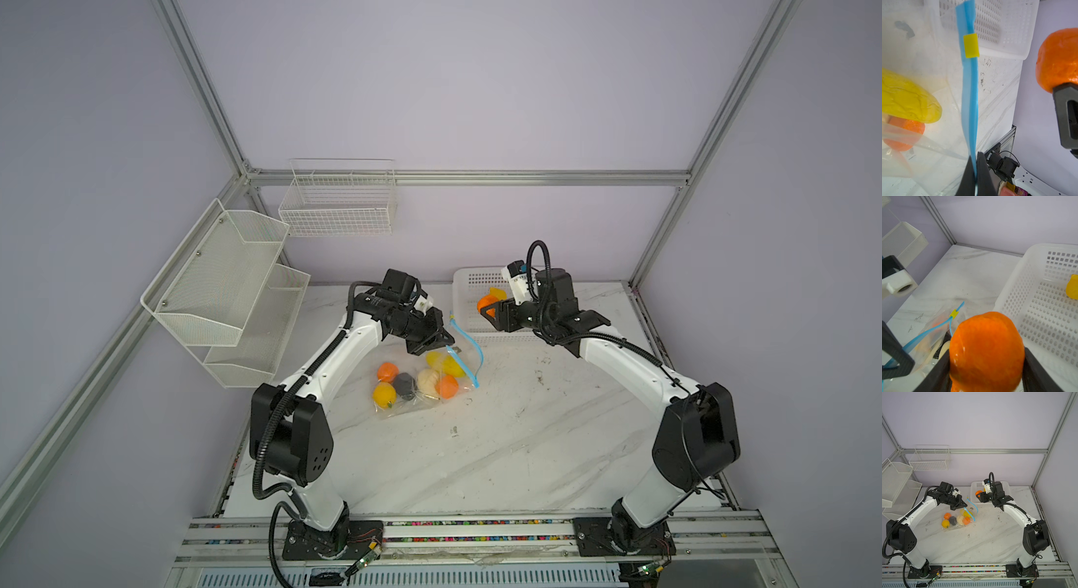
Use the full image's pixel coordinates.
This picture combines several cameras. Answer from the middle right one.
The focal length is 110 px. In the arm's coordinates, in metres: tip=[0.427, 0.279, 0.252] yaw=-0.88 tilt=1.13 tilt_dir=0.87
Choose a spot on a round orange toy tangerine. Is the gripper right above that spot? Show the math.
Round orange toy tangerine: pixel (986, 348)
Spot straight below the gripper: (985, 353)
Gap right in the picture ~ 0.009 m
Gap up in the picture ~ 0.000 m
Picture right, in the arm's axes = (cos(yaw), sin(yaw)) = (cos(-0.88), sin(-0.88)) = (0.637, -0.771)
Picture up, in the arm's axes = (-sin(yaw), cos(yaw)) = (0.771, 0.637)
Move = gap right * picture right + gap up * picture up = 0.009 * (0.637, -0.771) + 0.000 * (0.771, 0.637) = (0.006, -0.007) m
Goal = tip + move = (0.427, 0.279) + (0.006, -0.007) = (0.433, 0.272) m
Length of the move = sqrt(0.006**2 + (-0.007)**2) = 0.009 m
Lined up (within 0.02 m)? 0.009 < 0.02, so yes
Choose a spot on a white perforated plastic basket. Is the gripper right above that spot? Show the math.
White perforated plastic basket: pixel (1016, 291)
Spot straight below the gripper: (985, 353)
Gap right in the picture ~ 0.032 m
Gap up in the picture ~ 0.153 m
Picture right, in the arm's axes = (cos(yaw), sin(yaw)) = (cos(-0.88), sin(-0.88)) = (0.637, -0.771)
Picture up, in the arm's axes = (-sin(yaw), cos(yaw)) = (0.771, 0.637)
Move = gap right * picture right + gap up * picture up = 0.032 * (0.637, -0.771) + 0.153 * (0.771, 0.637) = (0.138, 0.073) m
Goal = tip + move = (0.427, 0.279) + (0.138, 0.073) = (0.565, 0.352) m
Length of the move = sqrt(0.138**2 + 0.073**2) = 0.156 m
Lined up (within 0.02 m)? 0.156 >= 0.02, so no
